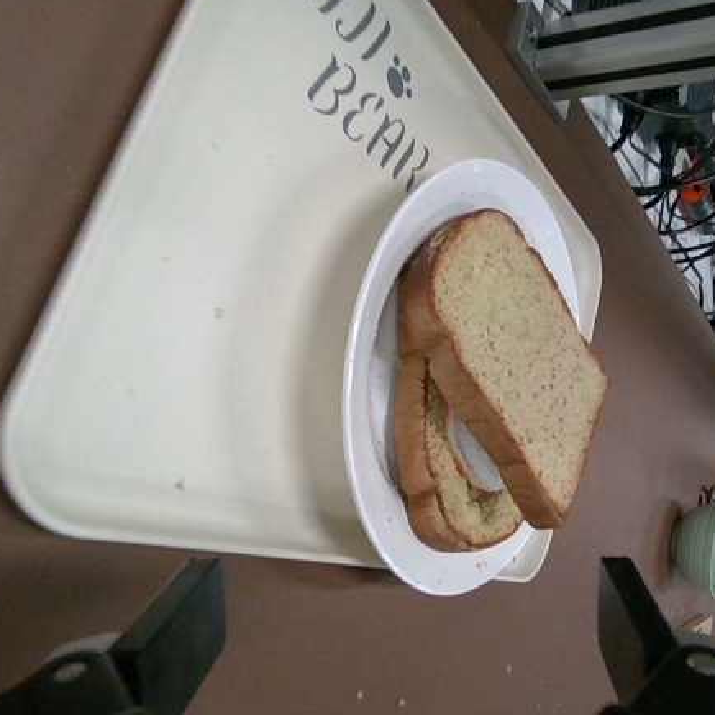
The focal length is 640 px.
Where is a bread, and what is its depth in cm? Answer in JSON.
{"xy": [515, 368], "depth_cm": 30.1}
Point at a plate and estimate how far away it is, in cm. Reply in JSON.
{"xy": [474, 184], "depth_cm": 31.6}
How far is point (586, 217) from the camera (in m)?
0.518
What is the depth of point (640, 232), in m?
0.636
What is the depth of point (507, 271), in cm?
31.7
